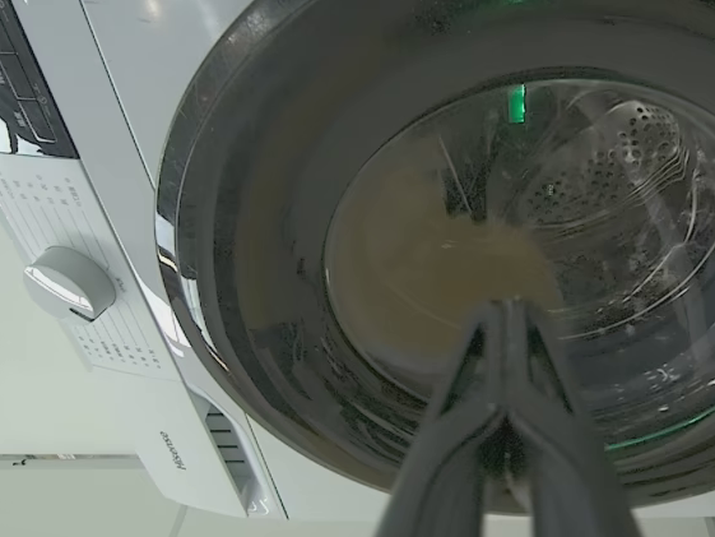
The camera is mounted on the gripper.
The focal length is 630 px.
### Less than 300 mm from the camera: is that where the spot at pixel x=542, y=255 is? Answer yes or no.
No.

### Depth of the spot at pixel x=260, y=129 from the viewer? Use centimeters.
I'd estimate 35.2 cm.

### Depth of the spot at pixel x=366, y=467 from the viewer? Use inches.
Its depth is about 20.0 in.

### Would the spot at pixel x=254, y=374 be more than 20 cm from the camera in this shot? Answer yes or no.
Yes.

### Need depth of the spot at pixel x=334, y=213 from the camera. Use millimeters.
The camera is 389 mm from the spot at pixel x=334, y=213.

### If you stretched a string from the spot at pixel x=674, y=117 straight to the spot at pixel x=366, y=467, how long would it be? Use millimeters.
About 347 mm, straight-line.

